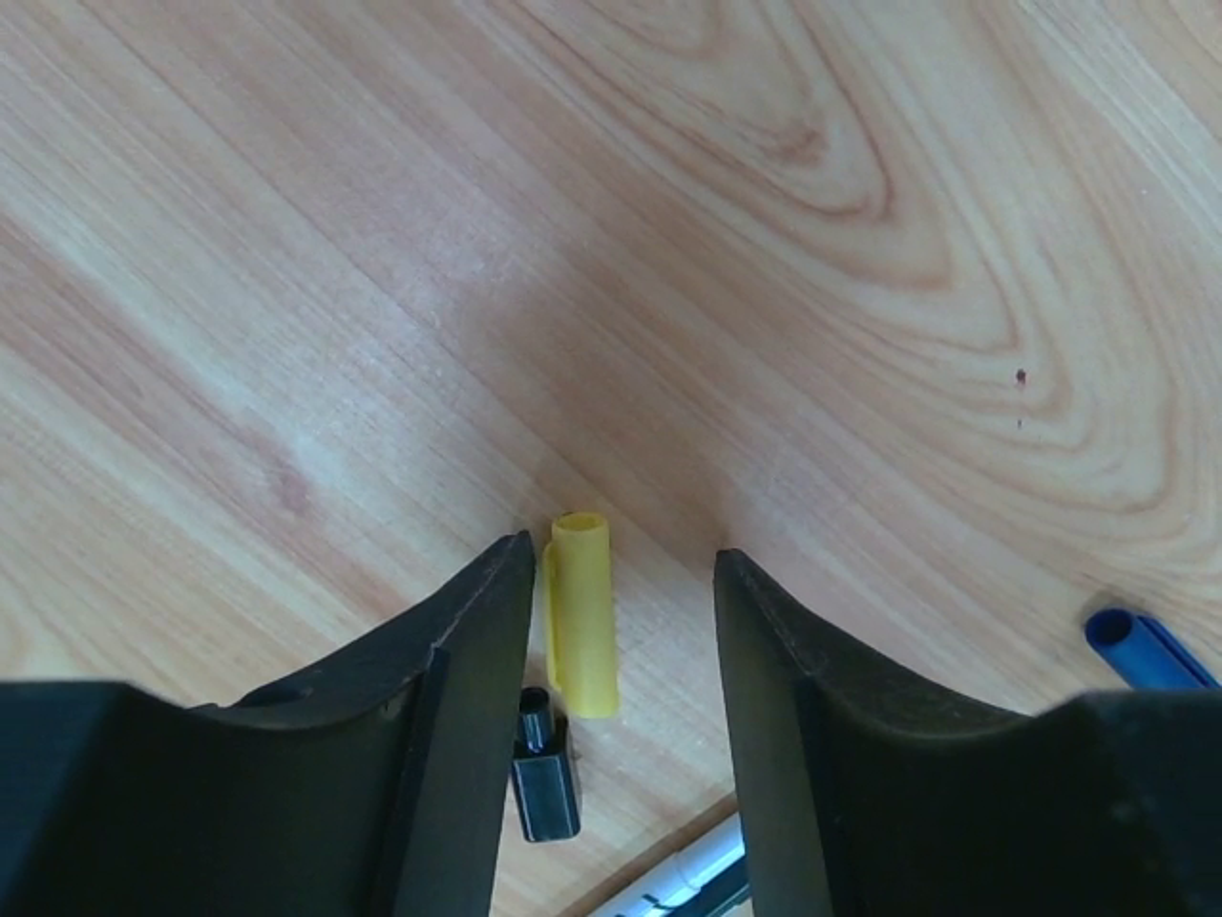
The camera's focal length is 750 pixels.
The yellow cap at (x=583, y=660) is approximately 1.4 cm in width.
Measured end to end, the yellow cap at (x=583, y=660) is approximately 4.3 cm.
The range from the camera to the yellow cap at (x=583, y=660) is 15.0 cm.
